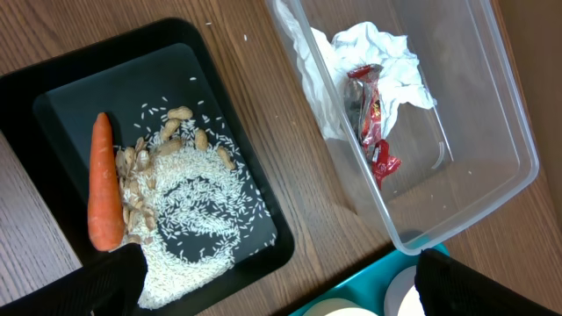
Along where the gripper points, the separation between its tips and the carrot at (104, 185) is 16 cm.
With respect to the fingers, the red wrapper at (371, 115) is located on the right.
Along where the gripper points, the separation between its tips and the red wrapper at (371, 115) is 22 cm.
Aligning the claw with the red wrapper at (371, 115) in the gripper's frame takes 9 cm to the right and 2 cm down.
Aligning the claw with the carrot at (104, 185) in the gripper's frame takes 17 cm to the left and 7 cm down.
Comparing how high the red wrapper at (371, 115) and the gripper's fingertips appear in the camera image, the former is higher.
